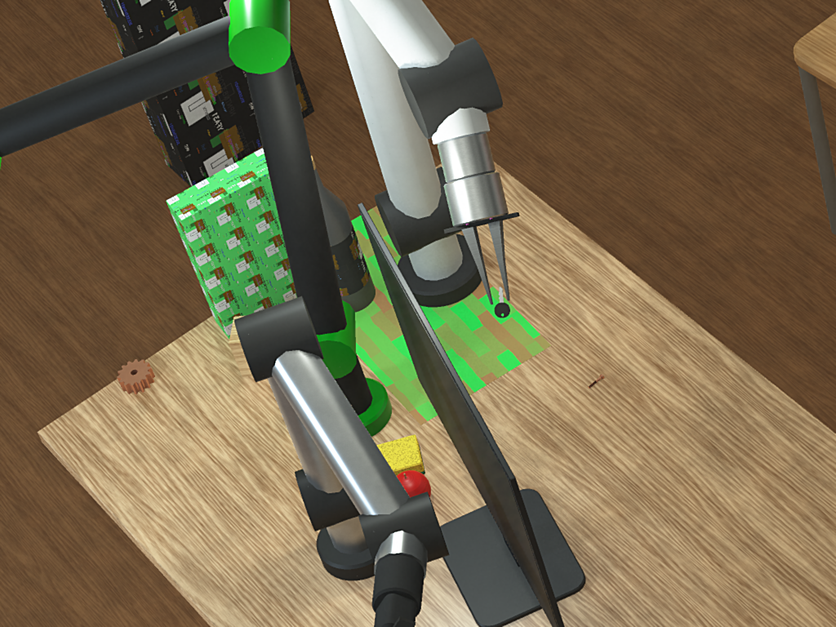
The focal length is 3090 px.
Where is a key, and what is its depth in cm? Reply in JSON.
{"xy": [501, 306], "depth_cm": 428.7}
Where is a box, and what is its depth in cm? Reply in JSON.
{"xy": [235, 240], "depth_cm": 480.1}
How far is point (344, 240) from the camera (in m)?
4.794
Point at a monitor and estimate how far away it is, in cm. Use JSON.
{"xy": [501, 526], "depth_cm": 430.2}
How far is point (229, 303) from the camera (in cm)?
486.9
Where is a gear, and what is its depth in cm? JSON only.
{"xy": [135, 376], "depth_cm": 488.1}
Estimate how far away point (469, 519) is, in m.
4.520
